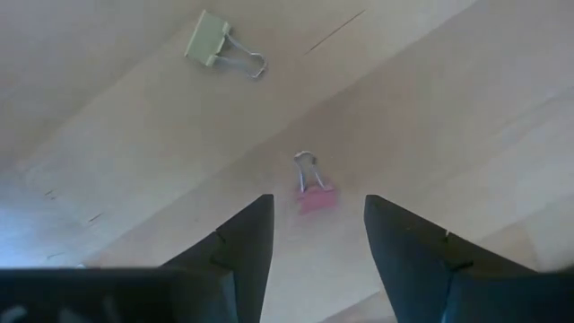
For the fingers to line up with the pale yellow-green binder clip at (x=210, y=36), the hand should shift 3.5 cm to the left.
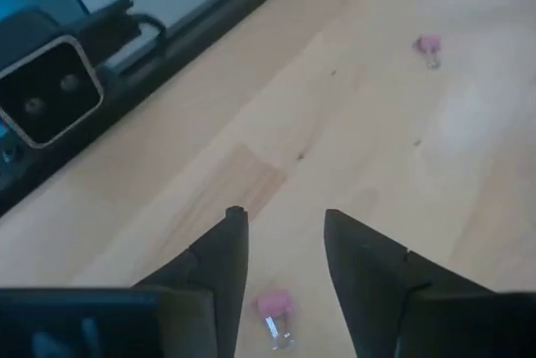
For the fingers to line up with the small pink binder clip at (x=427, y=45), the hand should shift 11.3 cm to the right.
